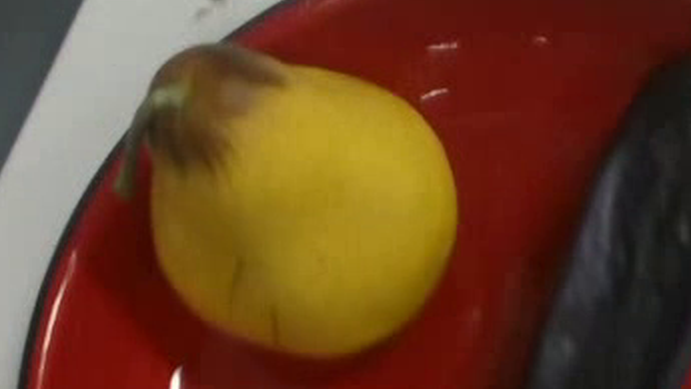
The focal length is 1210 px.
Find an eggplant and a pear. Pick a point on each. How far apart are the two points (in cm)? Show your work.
Eggplant: pixel (619, 361), depth: about 29.9 cm
Pear: pixel (297, 211), depth: about 28.2 cm
Difference in the image plane: about 8.5 cm
Depth difference = 29.9 - 28.2 = 1.7 cm
Distance = sqrt(difference in the image plane^2 + depth difference^2) = sqrt(8.5^2 + 1.7^2) = 8.7 cm
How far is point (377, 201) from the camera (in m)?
0.289
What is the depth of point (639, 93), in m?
0.327
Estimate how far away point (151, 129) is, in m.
0.279
